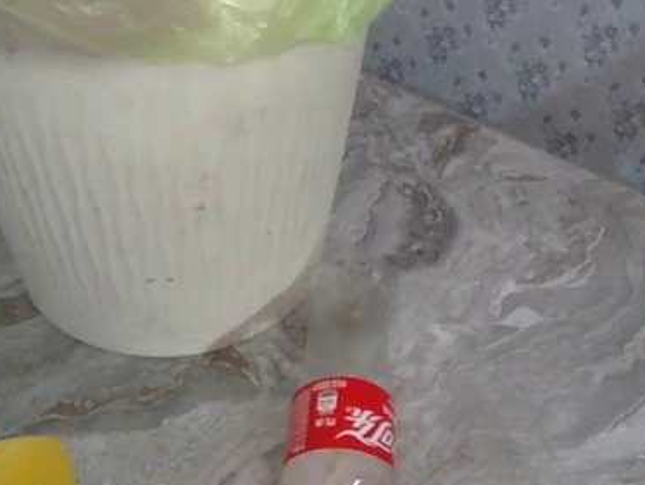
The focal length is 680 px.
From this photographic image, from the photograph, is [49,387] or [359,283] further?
[359,283]

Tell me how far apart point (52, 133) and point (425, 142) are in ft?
1.371

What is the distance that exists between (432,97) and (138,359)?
49.4 centimetres

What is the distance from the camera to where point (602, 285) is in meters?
0.543

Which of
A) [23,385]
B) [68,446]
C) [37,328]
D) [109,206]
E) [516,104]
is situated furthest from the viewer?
[516,104]

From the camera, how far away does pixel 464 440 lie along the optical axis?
429 millimetres

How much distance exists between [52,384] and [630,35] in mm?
591

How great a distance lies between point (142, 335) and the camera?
443 millimetres

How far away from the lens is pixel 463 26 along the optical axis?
0.744m

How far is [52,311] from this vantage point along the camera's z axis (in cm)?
45.8

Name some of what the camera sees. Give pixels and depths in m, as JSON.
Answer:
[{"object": "red-labelled cola bottle", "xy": [342, 444], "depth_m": 0.353}, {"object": "marble tabletop", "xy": [582, 292], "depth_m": 0.536}, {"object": "bin", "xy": [152, 204], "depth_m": 0.358}]

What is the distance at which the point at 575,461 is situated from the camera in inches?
16.66

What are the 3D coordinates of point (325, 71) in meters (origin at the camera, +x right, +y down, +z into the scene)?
(0.002, -0.087, 0.346)

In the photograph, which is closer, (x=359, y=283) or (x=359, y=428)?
(x=359, y=428)

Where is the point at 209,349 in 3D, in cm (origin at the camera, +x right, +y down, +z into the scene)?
(-7.4, 7.1, 46.5)

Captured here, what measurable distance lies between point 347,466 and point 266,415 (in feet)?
0.316

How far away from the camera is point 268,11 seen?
28.6 centimetres

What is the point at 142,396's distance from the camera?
0.440 meters
